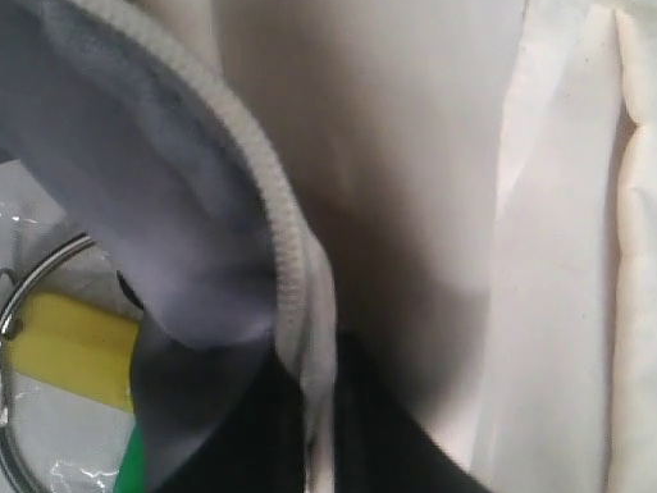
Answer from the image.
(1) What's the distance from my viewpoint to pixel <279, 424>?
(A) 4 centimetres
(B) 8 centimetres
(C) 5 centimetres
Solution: B
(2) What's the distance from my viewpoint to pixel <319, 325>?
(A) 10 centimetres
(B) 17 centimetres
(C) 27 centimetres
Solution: A
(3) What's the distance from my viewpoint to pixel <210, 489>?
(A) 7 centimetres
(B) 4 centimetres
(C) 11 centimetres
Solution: A
